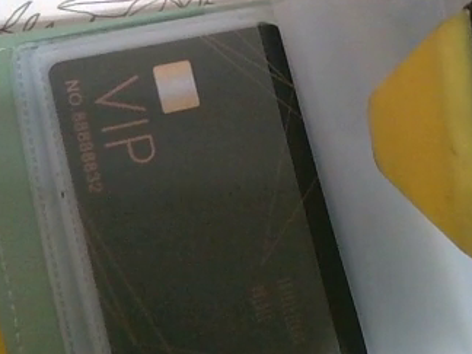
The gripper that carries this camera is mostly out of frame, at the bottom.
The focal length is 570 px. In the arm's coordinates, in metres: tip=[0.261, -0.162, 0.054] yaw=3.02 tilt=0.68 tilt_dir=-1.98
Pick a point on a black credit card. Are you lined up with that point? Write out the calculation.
Black credit card: pixel (232, 325)
Spot straight below the gripper: (250, 317)
Gap right in the picture ~ -0.004 m
Gap up in the picture ~ -0.002 m
Picture right, in the arm's axes = (cos(yaw), sin(yaw)) = (cos(3.02), sin(3.02)) = (-0.993, 0.121)
Picture up, in the arm's axes = (-sin(yaw), cos(yaw)) = (-0.121, -0.993)
Move = gap right * picture right + gap up * picture up = -0.004 * (-0.993, 0.121) + (-0.002) * (-0.121, -0.993) = (0.004, 0.002) m
Goal = tip + move = (0.261, -0.162) + (0.004, 0.002) = (0.265, -0.160) m
Length of the move = sqrt(0.004**2 + 0.002**2) = 0.004 m
Lined up (within 0.02 m)? 0.004 < 0.02, so yes
